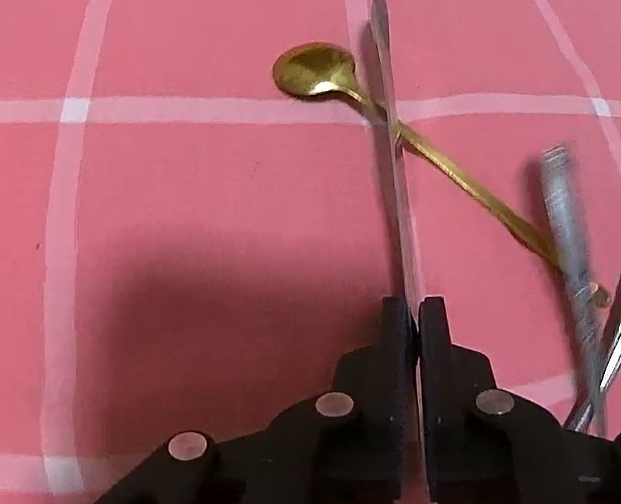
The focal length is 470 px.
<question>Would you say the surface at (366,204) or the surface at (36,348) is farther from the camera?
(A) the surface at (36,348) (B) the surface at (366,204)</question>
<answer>(B)</answer>
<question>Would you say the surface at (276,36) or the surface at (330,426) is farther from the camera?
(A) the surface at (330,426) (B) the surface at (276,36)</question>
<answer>(B)</answer>
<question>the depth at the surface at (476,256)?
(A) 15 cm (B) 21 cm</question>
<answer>(A)</answer>
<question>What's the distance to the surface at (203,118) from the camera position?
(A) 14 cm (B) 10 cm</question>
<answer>(A)</answer>
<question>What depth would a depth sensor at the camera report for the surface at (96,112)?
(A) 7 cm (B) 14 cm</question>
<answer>(B)</answer>
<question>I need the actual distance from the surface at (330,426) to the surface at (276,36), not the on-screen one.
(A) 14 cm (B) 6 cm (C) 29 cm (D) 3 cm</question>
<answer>(A)</answer>
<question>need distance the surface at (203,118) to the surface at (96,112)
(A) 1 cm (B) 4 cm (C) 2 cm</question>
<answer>(B)</answer>
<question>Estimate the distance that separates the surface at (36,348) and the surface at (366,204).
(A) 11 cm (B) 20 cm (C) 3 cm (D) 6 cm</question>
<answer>(A)</answer>
